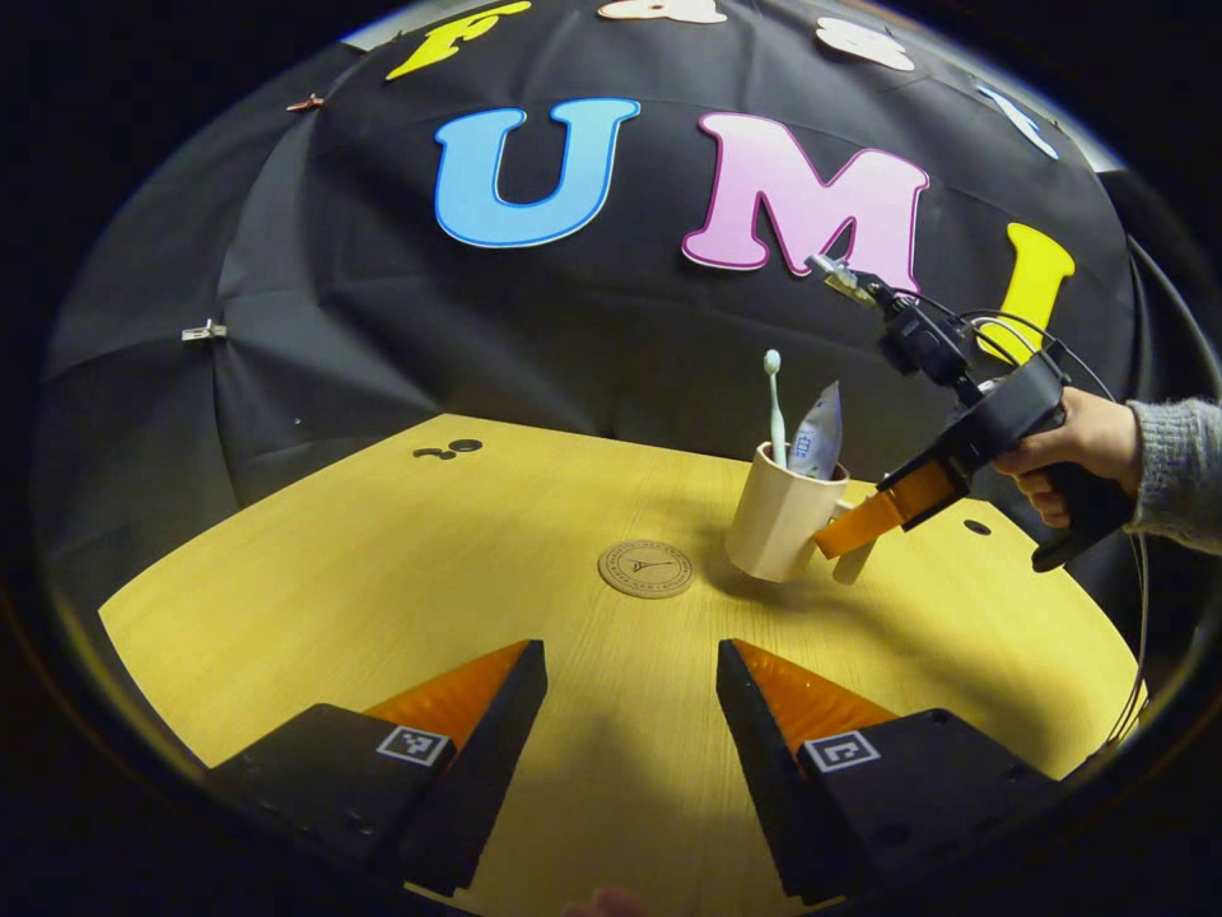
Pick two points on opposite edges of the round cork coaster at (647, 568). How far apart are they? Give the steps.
True size ≈ 8.9 cm
Edges: (599, 562), (694, 576)
Apparent size = √((694 - 599)² + (576 - 562)²) = 96 px
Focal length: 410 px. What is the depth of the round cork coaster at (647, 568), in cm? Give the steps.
Depth = focal length × true size / apparent size = 410 × 8.9 / 96 = 38.0 cm
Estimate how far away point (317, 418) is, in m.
0.586
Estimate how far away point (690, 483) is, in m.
0.557
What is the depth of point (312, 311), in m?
0.518
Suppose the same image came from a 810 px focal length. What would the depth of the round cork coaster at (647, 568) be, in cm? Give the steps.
Depth = focal length × true size / apparent size = 810 × 8.9 / 96 = 75.1 cm
